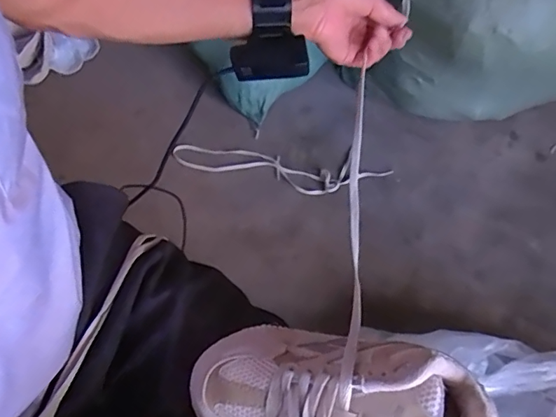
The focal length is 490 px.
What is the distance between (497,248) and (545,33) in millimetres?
407

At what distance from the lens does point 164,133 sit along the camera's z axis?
1.163 metres

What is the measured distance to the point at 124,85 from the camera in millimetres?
1187

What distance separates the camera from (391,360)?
1.056 feet

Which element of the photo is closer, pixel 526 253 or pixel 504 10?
pixel 504 10

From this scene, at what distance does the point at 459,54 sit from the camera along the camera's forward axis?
915 millimetres

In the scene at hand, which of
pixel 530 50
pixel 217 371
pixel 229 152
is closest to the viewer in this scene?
pixel 217 371

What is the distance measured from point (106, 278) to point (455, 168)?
0.850m

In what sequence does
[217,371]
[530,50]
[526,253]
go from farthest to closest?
[526,253], [530,50], [217,371]

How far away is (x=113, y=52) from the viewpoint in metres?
1.204

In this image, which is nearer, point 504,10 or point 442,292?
point 504,10

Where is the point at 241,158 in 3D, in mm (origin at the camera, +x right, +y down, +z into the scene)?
(-81, -112, 1092)

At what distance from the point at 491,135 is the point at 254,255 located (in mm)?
624

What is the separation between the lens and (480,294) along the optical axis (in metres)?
0.920

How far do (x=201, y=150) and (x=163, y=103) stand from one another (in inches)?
6.75

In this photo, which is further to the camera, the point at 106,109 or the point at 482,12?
the point at 106,109

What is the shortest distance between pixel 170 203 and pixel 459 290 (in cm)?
56.9

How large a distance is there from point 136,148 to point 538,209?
2.974 ft

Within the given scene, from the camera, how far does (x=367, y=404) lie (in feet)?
1.028

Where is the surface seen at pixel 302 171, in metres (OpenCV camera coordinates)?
(0.053, -0.082, 1.065)

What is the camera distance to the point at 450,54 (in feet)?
3.040

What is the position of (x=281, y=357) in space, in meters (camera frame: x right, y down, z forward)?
(0.003, 0.110, 0.357)

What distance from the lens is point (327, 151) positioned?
3.652 ft
